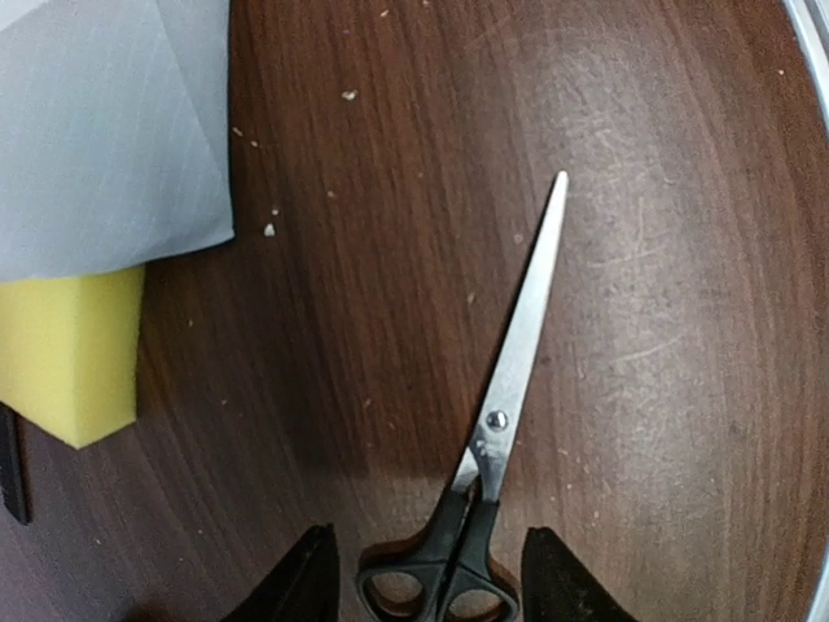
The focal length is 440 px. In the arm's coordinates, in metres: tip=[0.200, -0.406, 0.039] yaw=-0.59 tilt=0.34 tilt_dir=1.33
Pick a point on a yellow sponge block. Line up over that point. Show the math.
Yellow sponge block: at (68, 329)
Going straight down, the gripper lands at: (442, 495)
Error right in the image ≈ -0.102 m
Error up in the image ≈ 0.051 m
Image right, in the arm's axes = (cos(yaw), sin(yaw)) = (cos(-0.59), sin(-0.59)) = (0.831, -0.556)
Image up, in the arm's axes = (-sin(yaw), cos(yaw)) = (0.556, 0.831)
Move = error right · image right + error up · image up = -0.102 · (0.831, -0.556) + 0.051 · (0.556, 0.831) = (-0.056, 0.099) m
Target = tip + move = (0.200, -0.406) + (-0.056, 0.099) = (0.144, -0.307) m
Length of the move = √((-0.056)² + 0.099²) = 0.114 m
Lined up already (within 0.02 m)? 0.114 ≥ 0.02, so no
